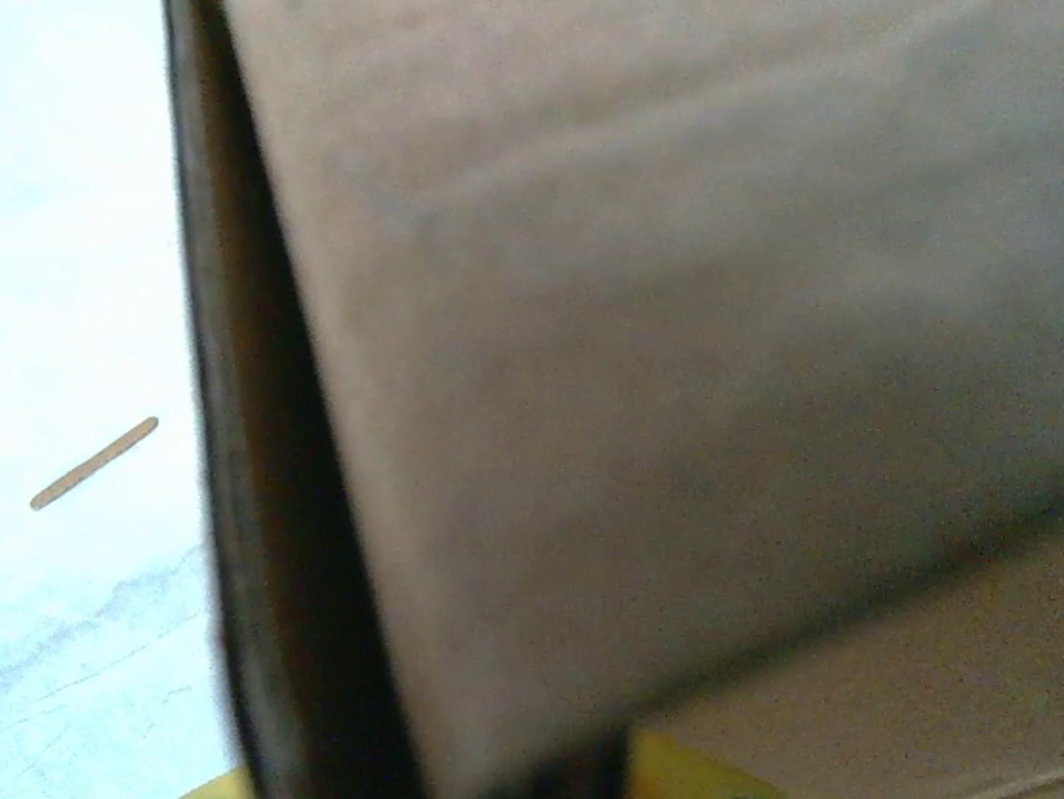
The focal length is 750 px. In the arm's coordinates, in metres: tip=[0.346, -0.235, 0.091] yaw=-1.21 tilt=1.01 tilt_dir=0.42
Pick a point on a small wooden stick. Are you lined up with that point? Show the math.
Small wooden stick: at (117, 449)
Spot straight below the gripper: (500, 793)
Gap right in the image ≈ -0.104 m
Gap up in the image ≈ 0.090 m
Image right, in the arm's axes = (cos(yaw), sin(yaw)) = (cos(-1.21), sin(-1.21)) = (0.353, -0.936)
Image up, in the arm's axes = (-sin(yaw), cos(yaw)) = (0.936, 0.353)
Move = gap right × image right + gap up × image up = -0.104 × (0.353, -0.936) + 0.090 × (0.936, 0.353) = (0.048, 0.129) m
New position = tip + move = (0.346, -0.235) + (0.048, 0.129) = (0.394, -0.106) m
Distance to move = √(0.048² + 0.129²) = 0.138 m
Lined up (within 0.02 m)? 0.138 ≥ 0.02, so no
